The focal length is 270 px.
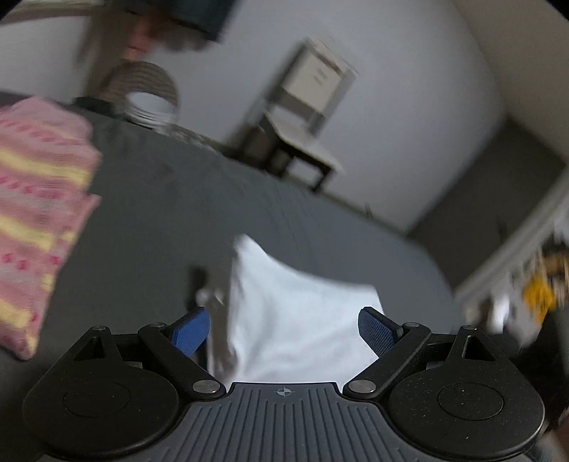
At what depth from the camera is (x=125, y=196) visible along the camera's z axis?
0.26m

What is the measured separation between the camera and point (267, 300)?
234mm

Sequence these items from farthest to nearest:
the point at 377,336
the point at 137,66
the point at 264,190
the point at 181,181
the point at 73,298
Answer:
the point at 137,66, the point at 264,190, the point at 181,181, the point at 73,298, the point at 377,336

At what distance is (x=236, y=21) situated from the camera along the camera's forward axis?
1030 mm

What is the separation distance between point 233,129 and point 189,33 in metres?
0.69

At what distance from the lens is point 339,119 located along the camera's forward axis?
1.67 metres

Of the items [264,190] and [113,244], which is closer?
[113,244]

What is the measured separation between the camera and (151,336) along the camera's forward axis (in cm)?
8.6

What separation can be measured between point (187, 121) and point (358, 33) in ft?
3.97

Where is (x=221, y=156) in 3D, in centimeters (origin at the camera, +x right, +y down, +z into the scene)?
(-11.8, -17.1, 47.3)

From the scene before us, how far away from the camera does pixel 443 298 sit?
29.08 inches

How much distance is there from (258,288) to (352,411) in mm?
183

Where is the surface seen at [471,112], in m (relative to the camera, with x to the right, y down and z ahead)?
(1.764, -1.277, 1.808)

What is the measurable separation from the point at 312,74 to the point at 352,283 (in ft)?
4.57

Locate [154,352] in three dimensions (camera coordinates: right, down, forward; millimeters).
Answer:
(-42, 34, 75)

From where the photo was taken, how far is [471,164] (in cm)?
225.4

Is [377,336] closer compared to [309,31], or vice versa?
[377,336]

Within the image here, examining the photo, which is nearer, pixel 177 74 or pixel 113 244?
pixel 113 244

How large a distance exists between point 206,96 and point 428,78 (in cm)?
162.7

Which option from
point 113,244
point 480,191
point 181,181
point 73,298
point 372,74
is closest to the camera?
point 73,298

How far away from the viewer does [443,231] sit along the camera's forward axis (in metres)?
2.45

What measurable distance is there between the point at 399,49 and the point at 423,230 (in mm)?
1920

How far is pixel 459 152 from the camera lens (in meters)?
2.16
